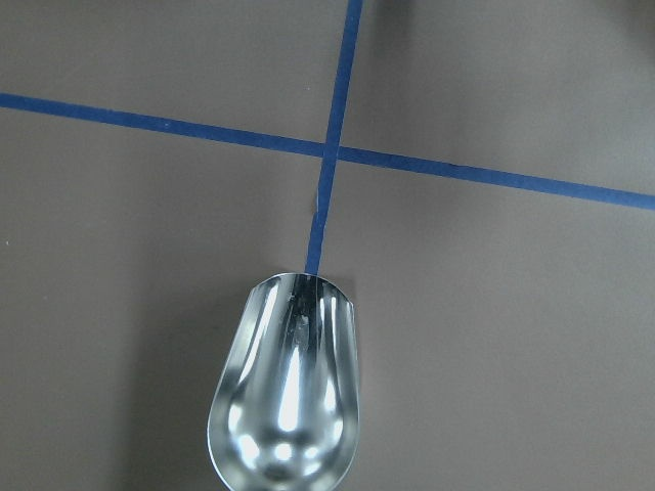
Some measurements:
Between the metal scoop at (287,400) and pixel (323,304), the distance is 6.9 centimeters.
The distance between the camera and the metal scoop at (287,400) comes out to 31.7 centimeters.
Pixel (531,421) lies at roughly 34.1 centimeters from the camera.
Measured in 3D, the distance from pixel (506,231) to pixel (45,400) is 35.2 centimeters.
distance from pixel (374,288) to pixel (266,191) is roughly 10.4 centimeters
